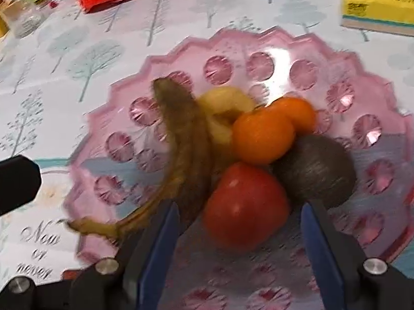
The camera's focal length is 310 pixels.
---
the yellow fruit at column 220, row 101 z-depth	252 mm.
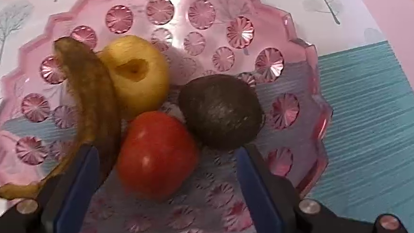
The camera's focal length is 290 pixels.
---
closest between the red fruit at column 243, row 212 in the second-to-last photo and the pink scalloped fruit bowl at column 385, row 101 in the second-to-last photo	The red fruit.
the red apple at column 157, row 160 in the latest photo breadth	54 mm.
